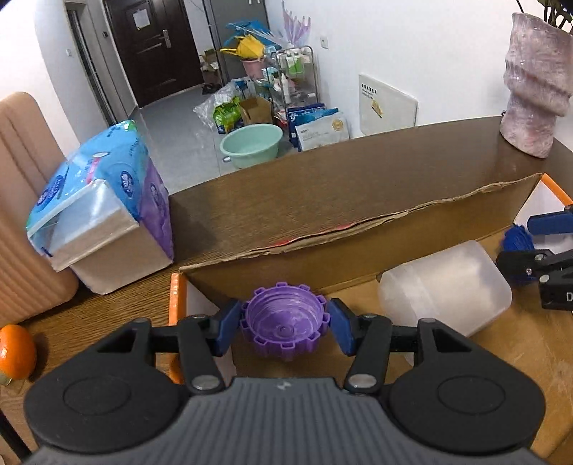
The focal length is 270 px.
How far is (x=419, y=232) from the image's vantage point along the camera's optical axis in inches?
7.00

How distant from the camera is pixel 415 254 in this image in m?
0.19

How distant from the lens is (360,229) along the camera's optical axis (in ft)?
0.52

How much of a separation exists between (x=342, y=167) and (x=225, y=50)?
2341 mm

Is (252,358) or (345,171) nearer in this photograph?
(252,358)

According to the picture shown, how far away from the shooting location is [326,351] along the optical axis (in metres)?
0.17

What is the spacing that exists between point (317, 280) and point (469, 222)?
0.455ft

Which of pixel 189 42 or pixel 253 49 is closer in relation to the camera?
pixel 253 49

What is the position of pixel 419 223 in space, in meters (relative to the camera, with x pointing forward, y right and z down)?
(0.171, 0.094, -0.011)

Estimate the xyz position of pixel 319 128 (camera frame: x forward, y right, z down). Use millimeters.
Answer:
(1403, 188, -613)

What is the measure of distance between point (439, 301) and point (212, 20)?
2.76m

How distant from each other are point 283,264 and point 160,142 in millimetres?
2725

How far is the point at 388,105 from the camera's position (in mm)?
986

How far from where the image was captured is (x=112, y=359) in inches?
2.33

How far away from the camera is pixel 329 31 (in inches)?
44.94

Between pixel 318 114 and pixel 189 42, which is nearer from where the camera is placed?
pixel 318 114

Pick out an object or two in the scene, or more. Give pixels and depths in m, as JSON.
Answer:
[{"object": "translucent container", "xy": [444, 290], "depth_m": 0.144}, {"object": "cardboard box", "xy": [358, 247], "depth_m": 0.175}, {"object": "purple cap", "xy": [284, 330], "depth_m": 0.147}]

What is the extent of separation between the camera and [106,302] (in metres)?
0.23
